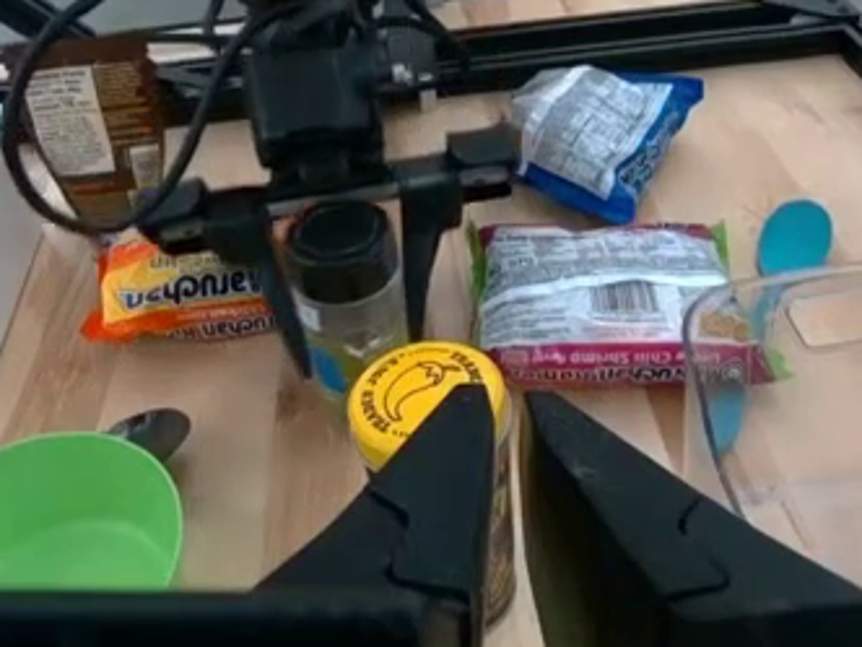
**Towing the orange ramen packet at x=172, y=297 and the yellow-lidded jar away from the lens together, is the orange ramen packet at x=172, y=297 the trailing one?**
no

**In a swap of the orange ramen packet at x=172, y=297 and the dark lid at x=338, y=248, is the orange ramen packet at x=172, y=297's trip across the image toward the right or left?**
right

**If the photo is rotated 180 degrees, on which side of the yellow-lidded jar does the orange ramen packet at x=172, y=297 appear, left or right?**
right

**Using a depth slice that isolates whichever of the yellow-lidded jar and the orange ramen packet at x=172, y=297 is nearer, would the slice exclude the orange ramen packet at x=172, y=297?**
yes

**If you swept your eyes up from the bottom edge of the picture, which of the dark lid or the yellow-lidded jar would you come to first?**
the yellow-lidded jar

